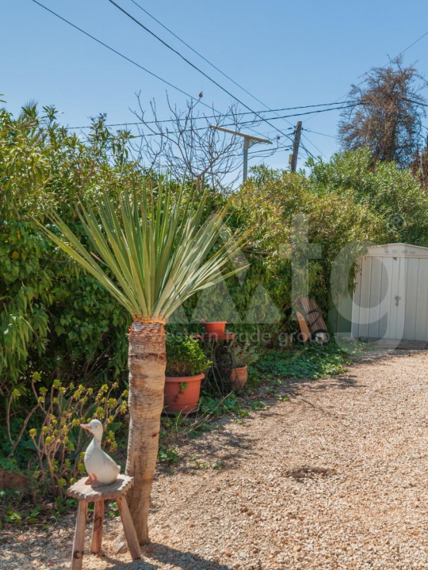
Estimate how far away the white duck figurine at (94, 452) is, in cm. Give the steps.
Endpoints: (96, 419), (104, 484)
Physical span ≈ 31.0 cm
Span in the image = √((104 - 96)² + (484 - 419)²) = 65 px
Focal length ≈ 510 px
Depth = focal length · physical span / span in the image = 510 · 31.0 / 65 = 243.2 cm
